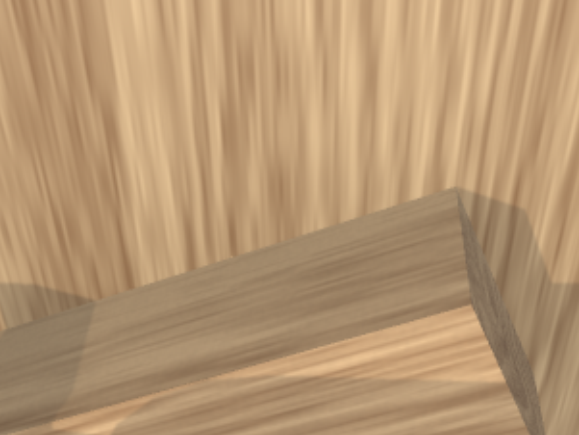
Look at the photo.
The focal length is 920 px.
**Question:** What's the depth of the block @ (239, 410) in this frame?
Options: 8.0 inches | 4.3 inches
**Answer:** 4.3 inches

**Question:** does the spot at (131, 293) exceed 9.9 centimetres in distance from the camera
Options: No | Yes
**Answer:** Yes

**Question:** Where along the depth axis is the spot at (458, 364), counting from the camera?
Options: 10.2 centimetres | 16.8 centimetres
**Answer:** 10.2 centimetres

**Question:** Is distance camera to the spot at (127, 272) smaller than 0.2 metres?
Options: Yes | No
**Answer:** Yes

